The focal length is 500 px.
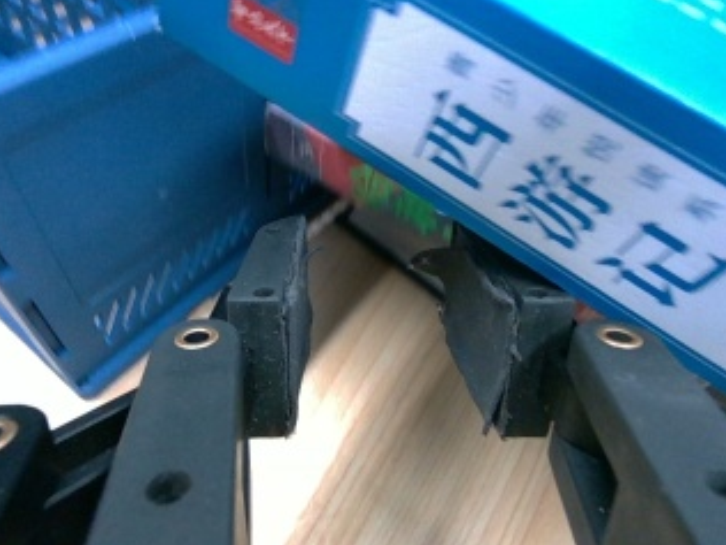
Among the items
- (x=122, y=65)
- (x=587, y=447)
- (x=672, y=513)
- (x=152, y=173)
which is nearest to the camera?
(x=672, y=513)

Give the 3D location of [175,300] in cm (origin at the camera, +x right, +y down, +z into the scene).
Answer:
(-6.2, 0.9, 16.4)

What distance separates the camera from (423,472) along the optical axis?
14.4 centimetres

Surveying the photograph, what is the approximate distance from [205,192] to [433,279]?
3.38 inches

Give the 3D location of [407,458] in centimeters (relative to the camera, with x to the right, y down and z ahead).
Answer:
(1.3, 5.4, 14.6)

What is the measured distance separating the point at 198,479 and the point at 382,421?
0.353ft

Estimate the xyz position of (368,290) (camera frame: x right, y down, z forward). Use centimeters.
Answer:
(0.2, 0.7, 18.3)

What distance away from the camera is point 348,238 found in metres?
0.197

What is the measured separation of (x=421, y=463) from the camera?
0.480 feet

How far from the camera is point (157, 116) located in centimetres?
11.6

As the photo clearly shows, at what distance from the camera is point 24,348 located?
0.153 meters

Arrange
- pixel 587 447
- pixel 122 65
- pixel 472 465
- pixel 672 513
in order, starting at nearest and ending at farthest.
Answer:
pixel 672 513, pixel 587 447, pixel 122 65, pixel 472 465

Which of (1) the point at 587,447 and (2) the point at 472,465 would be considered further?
(2) the point at 472,465

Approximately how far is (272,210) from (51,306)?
8.2cm

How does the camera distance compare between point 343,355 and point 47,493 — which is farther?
point 343,355

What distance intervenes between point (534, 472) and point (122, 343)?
0.130 m

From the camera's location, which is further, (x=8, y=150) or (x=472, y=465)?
(x=472, y=465)

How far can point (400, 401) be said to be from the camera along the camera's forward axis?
0.157m

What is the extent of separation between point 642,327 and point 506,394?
23 millimetres

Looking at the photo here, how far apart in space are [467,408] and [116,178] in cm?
12.0

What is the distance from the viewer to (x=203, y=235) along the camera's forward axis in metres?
0.158

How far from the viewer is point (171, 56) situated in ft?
0.363

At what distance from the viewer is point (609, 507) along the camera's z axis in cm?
6.6
